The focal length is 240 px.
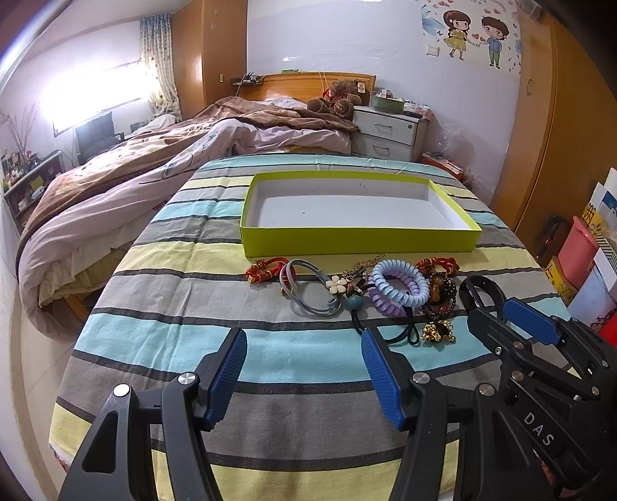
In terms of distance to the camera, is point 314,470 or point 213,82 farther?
point 213,82

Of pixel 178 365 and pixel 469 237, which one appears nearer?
pixel 178 365

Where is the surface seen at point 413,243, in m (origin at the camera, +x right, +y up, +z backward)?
(0.113, 0.028, -0.232)

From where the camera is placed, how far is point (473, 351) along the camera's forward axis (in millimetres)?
150

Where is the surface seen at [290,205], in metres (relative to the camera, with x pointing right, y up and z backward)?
(-0.020, 0.085, -0.303)

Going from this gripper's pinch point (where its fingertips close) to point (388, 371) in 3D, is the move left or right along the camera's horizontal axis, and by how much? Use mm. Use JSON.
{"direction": "right", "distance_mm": 32}

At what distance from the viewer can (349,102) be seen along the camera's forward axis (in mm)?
1133

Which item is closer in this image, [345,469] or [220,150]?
[345,469]

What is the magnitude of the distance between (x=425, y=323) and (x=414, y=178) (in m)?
0.259

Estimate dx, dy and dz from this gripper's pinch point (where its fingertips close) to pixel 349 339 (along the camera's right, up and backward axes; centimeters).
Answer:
(3.2, -1.6, -3.5)

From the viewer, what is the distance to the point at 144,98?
5.476 feet

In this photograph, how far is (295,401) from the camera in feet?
0.428

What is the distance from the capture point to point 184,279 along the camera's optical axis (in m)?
0.202

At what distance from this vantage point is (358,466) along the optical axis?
0.322 feet

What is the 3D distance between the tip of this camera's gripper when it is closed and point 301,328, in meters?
0.043

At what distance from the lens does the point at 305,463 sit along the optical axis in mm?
101

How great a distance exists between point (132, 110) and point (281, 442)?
3.103 m

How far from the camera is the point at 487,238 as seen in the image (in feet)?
0.893

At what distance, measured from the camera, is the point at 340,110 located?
1.158m

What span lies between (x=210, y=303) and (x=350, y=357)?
0.119 metres

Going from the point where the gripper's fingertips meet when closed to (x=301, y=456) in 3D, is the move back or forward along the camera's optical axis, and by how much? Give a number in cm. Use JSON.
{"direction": "back", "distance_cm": 2.6}

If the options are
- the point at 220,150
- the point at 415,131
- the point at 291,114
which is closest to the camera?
the point at 220,150

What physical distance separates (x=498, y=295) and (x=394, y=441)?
0.179 m

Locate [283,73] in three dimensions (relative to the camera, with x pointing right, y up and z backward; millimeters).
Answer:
(-204, 1789, -1594)

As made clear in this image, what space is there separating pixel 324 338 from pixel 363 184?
0.257 meters

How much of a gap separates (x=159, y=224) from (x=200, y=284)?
144 mm

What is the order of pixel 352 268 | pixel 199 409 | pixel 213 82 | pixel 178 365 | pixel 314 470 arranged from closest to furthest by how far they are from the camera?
pixel 199 409 < pixel 314 470 < pixel 178 365 < pixel 352 268 < pixel 213 82
